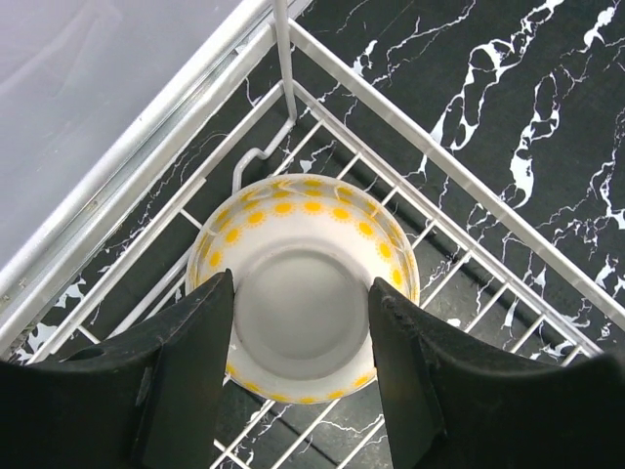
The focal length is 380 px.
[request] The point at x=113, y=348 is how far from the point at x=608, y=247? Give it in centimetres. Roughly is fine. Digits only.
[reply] 29
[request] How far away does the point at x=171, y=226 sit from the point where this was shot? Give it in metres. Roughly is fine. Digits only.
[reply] 0.25
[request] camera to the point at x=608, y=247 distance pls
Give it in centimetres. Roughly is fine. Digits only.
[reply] 25
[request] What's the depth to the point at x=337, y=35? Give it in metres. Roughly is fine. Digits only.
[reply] 0.24
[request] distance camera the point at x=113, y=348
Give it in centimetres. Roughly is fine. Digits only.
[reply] 8
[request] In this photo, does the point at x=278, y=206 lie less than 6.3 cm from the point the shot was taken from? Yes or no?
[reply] no
